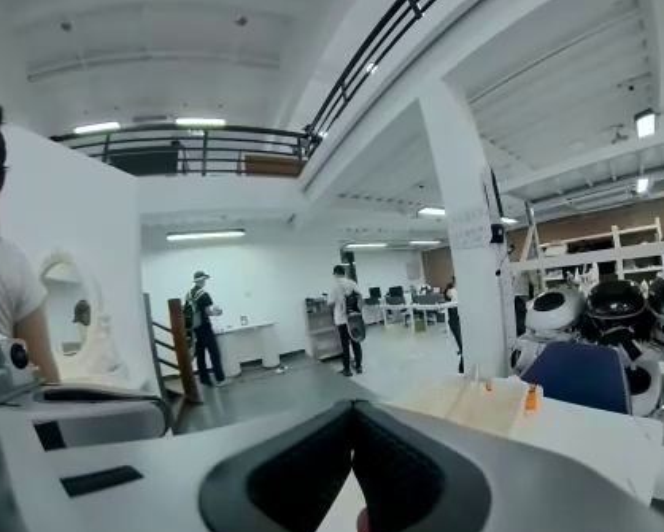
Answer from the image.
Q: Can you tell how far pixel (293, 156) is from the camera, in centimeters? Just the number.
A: 356.2
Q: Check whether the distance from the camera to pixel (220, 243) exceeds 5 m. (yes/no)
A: no
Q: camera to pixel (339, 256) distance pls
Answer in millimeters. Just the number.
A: 4879
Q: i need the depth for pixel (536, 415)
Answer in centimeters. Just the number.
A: 42.1
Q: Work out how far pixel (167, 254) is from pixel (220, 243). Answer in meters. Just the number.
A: 0.895
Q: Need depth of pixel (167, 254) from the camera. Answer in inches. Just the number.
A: 143.3
